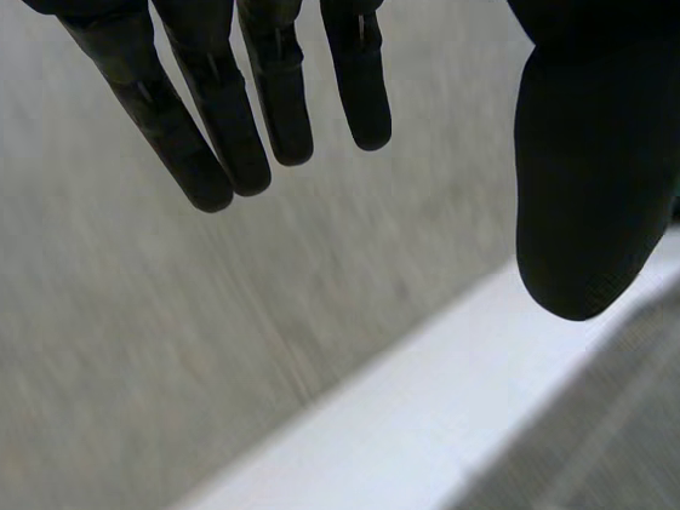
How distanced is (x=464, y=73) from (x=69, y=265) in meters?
0.72

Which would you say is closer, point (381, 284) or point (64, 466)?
point (64, 466)

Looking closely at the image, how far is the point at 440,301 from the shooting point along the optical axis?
784mm

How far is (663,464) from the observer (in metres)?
0.28

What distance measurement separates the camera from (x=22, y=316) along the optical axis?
535 mm

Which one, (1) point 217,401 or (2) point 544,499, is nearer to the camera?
(2) point 544,499

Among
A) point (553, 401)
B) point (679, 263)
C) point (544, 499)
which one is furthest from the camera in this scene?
point (679, 263)

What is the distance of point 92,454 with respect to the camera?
1.795 feet

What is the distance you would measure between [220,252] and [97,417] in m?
0.24

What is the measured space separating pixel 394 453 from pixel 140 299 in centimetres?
35.5

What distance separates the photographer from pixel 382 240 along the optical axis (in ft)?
2.46

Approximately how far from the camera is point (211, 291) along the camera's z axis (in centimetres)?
62.8

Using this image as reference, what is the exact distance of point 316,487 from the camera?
1.524ft

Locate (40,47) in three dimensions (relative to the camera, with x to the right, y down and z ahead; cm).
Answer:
(-35.7, -24.8, 57.6)

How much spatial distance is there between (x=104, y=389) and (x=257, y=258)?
0.800ft

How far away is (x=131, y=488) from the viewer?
0.56 meters

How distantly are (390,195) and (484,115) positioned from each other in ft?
0.89

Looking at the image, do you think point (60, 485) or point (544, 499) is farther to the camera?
point (60, 485)

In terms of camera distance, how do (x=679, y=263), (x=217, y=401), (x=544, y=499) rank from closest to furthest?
(x=544, y=499) → (x=679, y=263) → (x=217, y=401)

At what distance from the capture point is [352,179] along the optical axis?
0.74 m

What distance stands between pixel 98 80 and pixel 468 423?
58.4cm

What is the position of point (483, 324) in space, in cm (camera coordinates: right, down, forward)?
(19.5, 9.4, 64.3)

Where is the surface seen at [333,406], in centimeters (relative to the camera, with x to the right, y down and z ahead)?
(-0.8, 20.2, 63.3)
